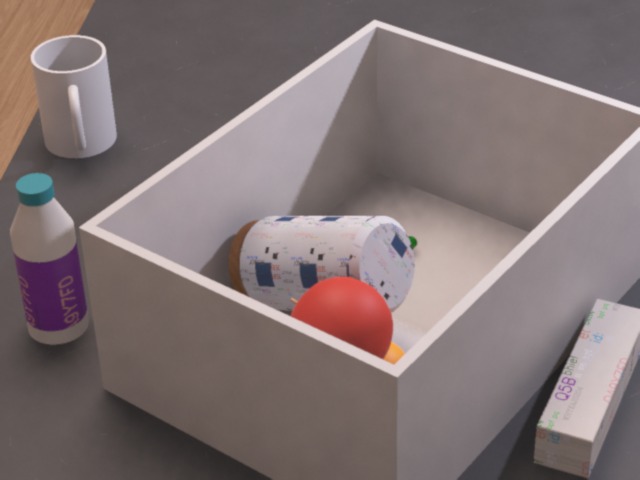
The bottle near <47, 264> has a depth from the camera of 1.27 metres.
From the camera's viewpoint, the farther of point <538, 27> and the jar near <319, 253> is point <538, 27>.
The camera's distance to the mug near <74, 96> comes out to 1.48 metres.
Point <215, 202> and the bottle near <47, 264> sit about 0.15 metres from each other.
The box near <589, 390> has a depth from the camera of 1.19 metres.
